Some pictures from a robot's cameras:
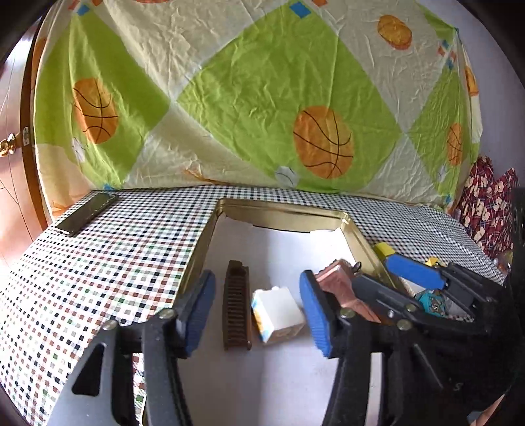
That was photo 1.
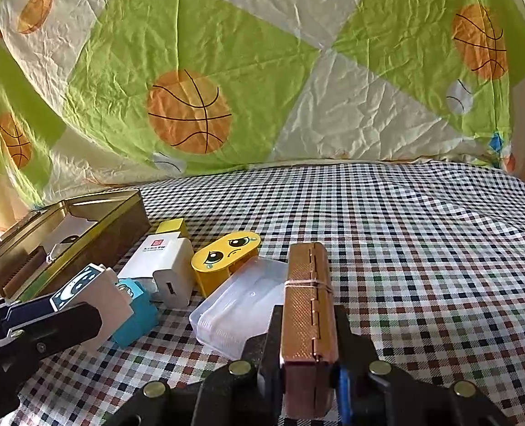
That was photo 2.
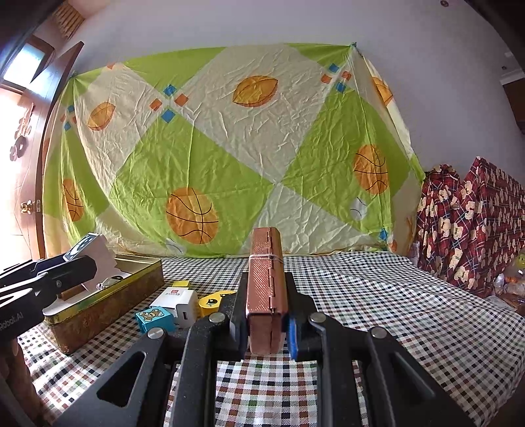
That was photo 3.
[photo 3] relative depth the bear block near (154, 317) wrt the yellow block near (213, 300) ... -2.2 inches
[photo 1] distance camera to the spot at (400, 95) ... 12.7 inches
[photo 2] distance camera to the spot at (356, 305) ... 7.1 inches
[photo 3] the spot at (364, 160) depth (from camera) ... 21.3 inches
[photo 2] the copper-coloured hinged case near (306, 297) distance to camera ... 3.9 inches
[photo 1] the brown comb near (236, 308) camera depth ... 6.4 inches
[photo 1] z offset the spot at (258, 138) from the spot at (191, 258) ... 7.5 inches
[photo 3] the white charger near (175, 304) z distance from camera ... 9.4 inches
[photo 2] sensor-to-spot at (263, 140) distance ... 18.3 inches
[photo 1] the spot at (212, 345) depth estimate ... 5.5 inches
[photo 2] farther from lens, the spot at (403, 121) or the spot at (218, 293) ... The spot at (403, 121)
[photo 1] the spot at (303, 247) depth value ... 10.9 inches
